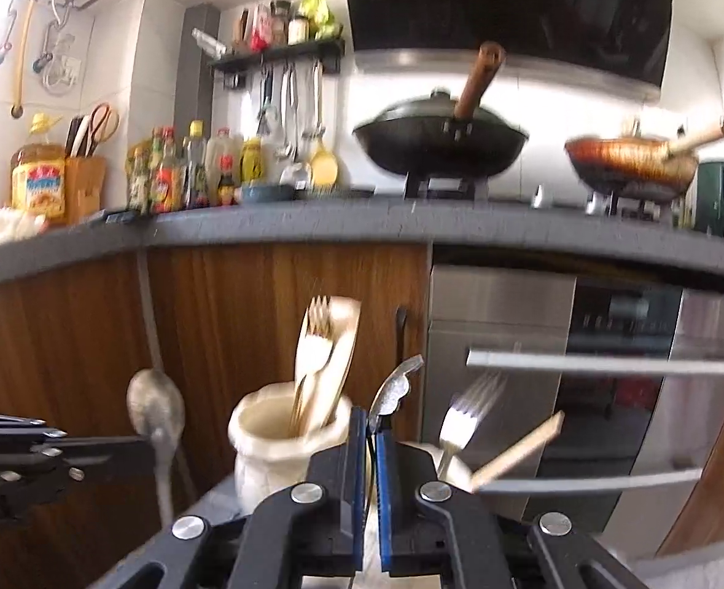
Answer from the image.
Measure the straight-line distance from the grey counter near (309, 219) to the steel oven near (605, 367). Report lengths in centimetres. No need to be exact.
Around 44 centimeters.
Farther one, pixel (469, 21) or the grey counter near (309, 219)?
I'd go with pixel (469, 21).
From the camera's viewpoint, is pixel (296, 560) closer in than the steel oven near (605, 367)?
Yes
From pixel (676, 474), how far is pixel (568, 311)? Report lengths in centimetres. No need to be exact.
Approximately 40 centimeters.
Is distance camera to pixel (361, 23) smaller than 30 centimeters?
No
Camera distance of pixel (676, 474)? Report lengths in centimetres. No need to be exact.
Roughly 43 centimeters.
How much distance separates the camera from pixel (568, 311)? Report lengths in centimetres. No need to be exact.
It's roughly 46 centimeters from the lens.
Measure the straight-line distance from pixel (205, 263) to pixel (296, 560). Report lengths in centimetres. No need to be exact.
My estimate is 55 centimeters.
